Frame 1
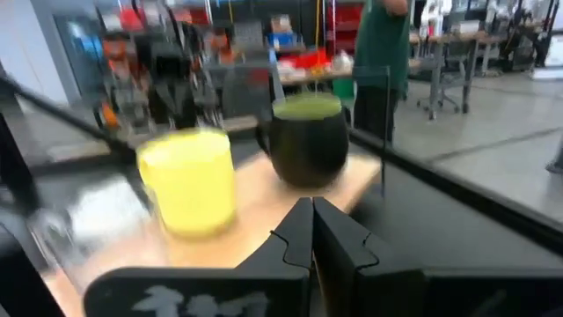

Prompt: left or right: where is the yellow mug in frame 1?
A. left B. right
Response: A

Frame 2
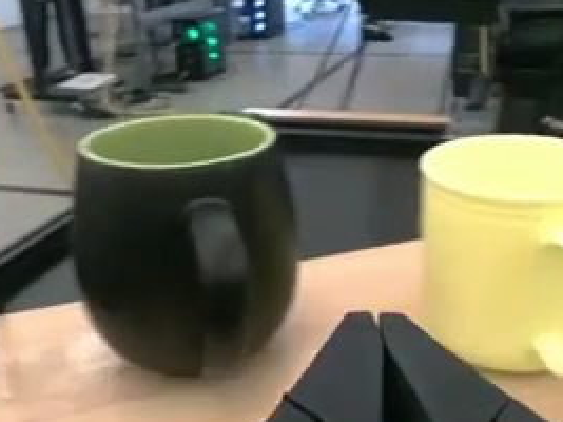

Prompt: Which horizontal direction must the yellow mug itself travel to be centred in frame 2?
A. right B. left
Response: B

